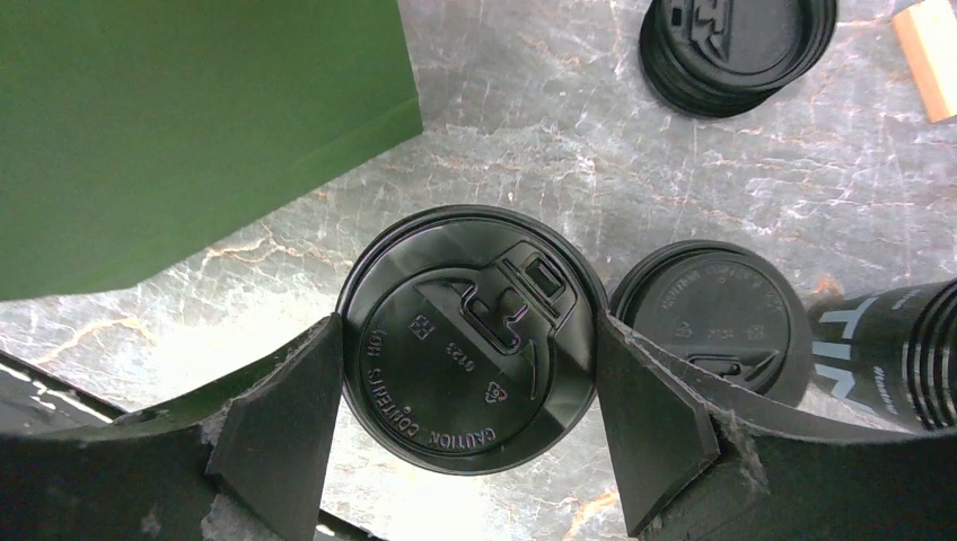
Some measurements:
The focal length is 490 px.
how much distance between gripper fingers and the longer wooden block located at (925, 23)
Roughly is fine. Don't use digits. -> Thirty-seven centimetres.
